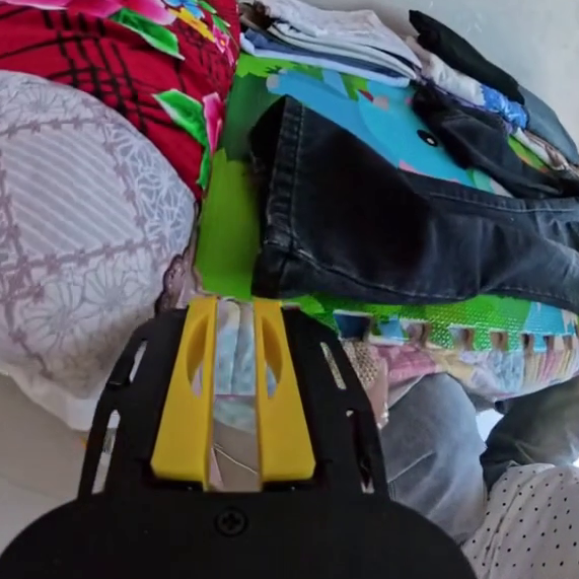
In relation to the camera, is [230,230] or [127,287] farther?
[230,230]

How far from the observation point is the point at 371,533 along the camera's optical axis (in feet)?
0.145

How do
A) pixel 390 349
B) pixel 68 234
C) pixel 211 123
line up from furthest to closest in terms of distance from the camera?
pixel 390 349
pixel 211 123
pixel 68 234

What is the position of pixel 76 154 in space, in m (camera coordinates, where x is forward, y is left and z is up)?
(0.124, 0.119, 0.080)

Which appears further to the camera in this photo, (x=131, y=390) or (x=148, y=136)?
(x=148, y=136)

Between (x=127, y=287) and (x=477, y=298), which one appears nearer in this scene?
(x=127, y=287)

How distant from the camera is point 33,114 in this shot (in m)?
0.108

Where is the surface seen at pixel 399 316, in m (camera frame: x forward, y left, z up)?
(0.315, -0.125, -0.030)

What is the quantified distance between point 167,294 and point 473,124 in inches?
25.98

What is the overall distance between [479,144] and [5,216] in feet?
2.366

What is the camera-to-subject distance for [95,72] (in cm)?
13.7

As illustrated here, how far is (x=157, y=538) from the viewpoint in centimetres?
3.7

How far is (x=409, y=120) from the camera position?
20.57 inches

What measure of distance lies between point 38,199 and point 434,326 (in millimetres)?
391

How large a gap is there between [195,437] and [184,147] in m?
0.211

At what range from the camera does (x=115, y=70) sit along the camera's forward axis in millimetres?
150

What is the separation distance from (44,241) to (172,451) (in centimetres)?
12.3

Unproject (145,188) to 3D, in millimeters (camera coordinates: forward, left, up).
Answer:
(163, 91, 67)

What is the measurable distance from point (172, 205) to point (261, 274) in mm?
103

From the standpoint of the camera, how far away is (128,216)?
0.150m

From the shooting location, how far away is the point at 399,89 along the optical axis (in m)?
0.587

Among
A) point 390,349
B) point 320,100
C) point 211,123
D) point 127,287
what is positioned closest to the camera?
point 127,287

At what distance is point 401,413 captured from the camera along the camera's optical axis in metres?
0.282
